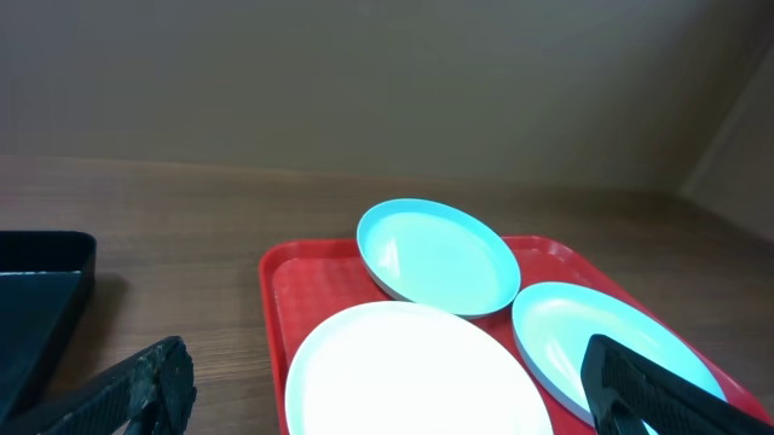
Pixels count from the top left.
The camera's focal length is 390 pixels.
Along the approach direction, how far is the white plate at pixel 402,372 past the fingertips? 155mm
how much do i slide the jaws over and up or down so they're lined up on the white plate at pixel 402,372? right by 12mm, down by 175mm
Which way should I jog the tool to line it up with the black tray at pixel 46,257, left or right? left
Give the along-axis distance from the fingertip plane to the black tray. 199mm
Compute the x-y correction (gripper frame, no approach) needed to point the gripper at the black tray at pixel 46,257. left by 278mm, down by 95mm
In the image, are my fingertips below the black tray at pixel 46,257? yes
